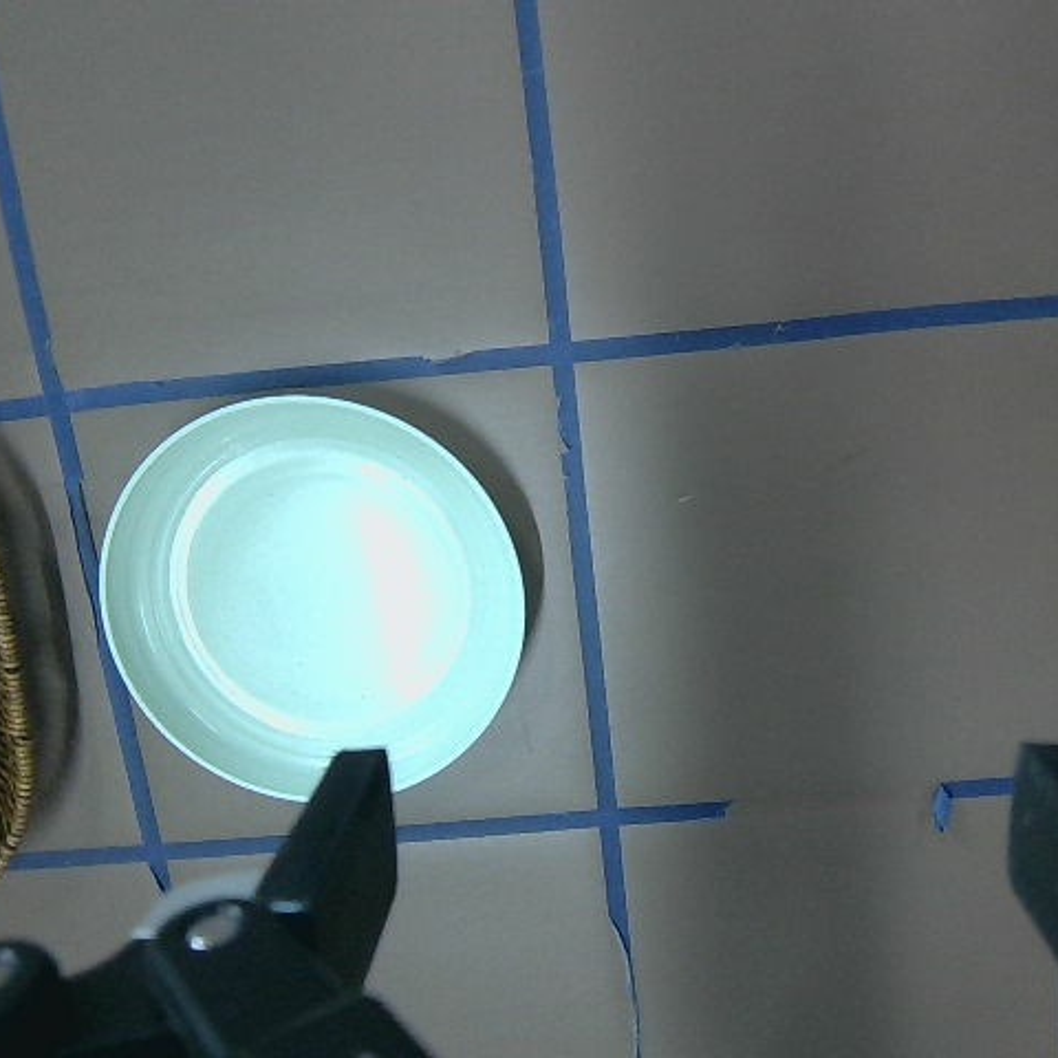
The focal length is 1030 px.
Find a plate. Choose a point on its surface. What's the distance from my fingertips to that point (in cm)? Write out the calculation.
Where the fingertips would meet: at (700, 775), depth ≈ 15.9 cm
Plate: at (311, 589), depth ≈ 49.4 cm
Forward = object depth − fingertip depth = 49.4 − 15.9 = 33.5 cm
Right of the fingertips ≈ -16.2 cm
Down from the fingertips ≈ -0.8 cm
Distance = √(forward² + right² + down²) = √(33.5² + (-16.2)² + (-0.8)²) = 37.2 cm
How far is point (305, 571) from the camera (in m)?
0.492
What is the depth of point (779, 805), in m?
0.524
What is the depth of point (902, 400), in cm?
47.5
